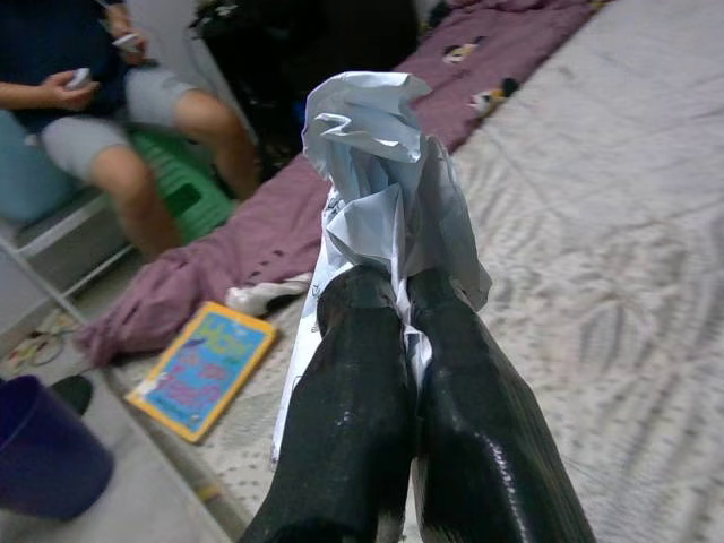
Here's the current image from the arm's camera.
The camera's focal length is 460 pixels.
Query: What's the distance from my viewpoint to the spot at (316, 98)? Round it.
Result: About 4 in.
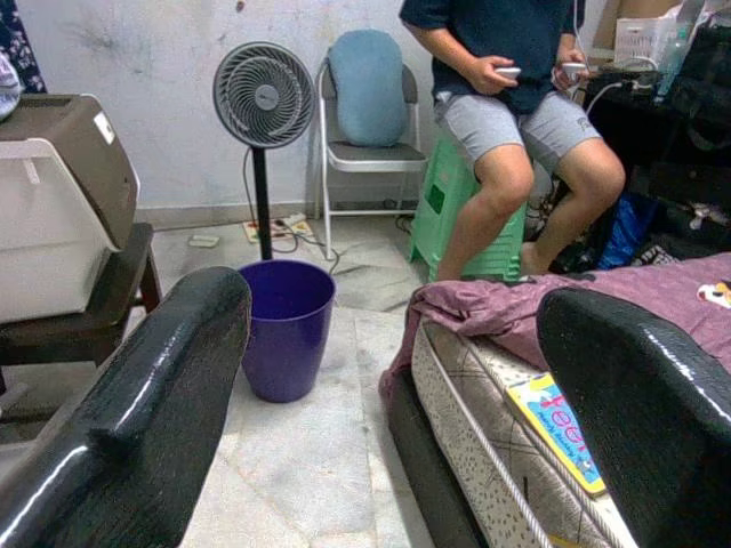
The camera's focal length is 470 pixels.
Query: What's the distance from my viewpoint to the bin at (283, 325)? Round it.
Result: About 38 in.
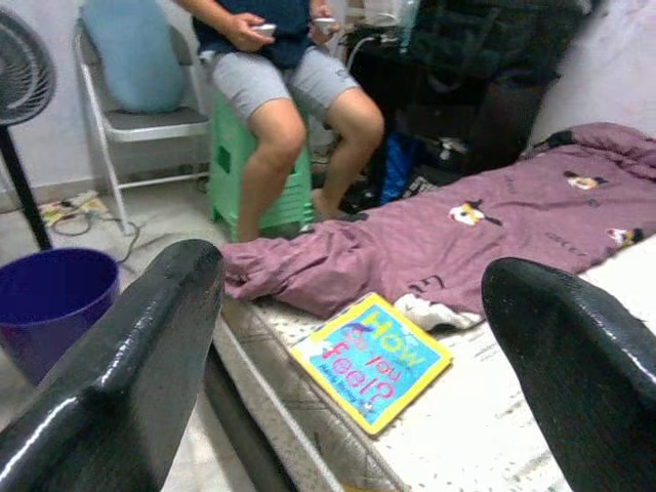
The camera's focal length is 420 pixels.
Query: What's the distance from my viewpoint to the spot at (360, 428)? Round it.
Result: About 20 in.
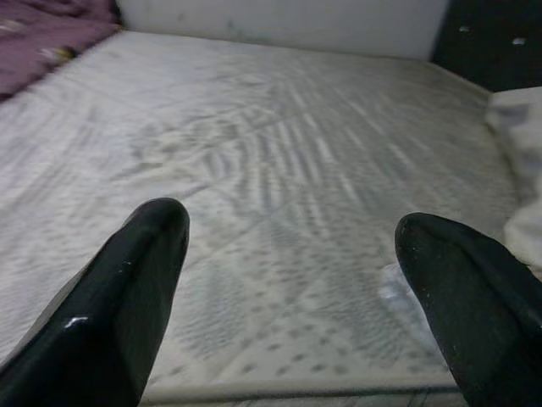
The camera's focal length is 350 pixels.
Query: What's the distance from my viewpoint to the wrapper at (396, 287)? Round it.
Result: About 14 in.
